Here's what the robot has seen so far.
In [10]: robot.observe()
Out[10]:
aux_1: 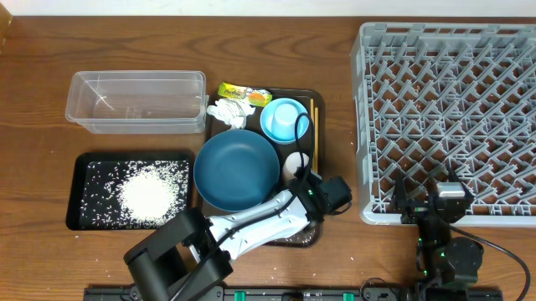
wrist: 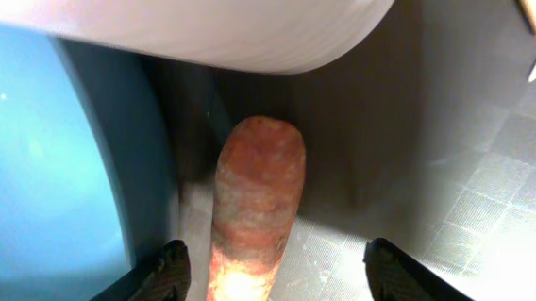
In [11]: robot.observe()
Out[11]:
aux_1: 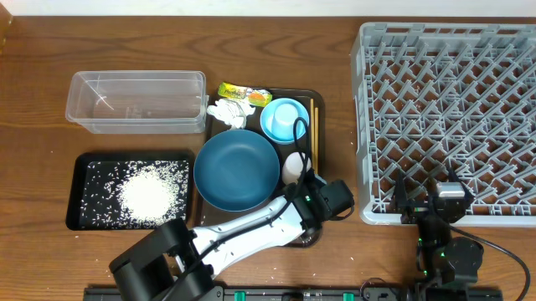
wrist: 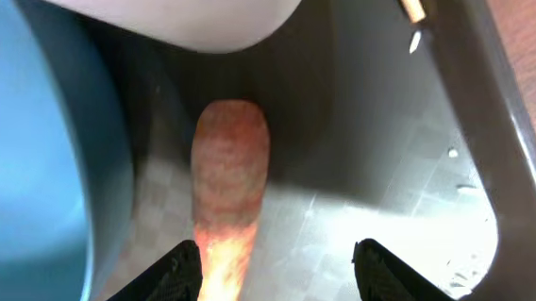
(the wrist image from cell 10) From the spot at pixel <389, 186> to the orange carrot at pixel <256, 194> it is 1.7 in.
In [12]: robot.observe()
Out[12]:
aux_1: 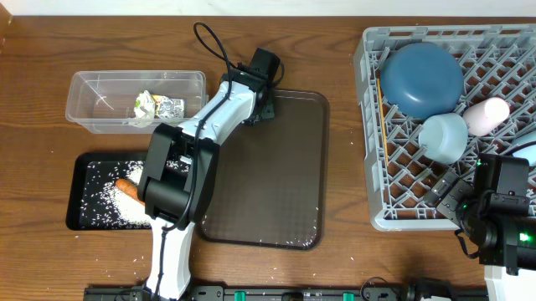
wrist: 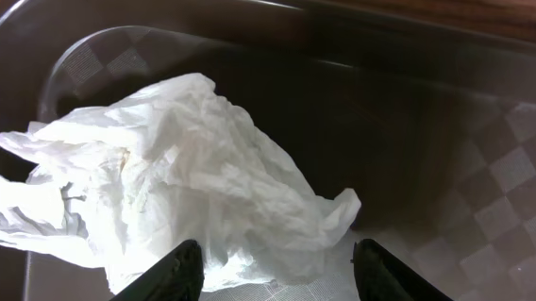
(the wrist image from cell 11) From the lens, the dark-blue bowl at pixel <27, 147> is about 6.0 in away.
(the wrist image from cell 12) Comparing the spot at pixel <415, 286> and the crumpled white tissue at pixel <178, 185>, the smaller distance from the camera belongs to the spot at pixel <415, 286>.
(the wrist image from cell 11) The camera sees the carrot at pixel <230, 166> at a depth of 4.3 in.
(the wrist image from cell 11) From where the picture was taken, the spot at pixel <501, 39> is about 3.8 in away.
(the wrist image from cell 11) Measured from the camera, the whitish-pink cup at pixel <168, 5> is 2.6 in away.
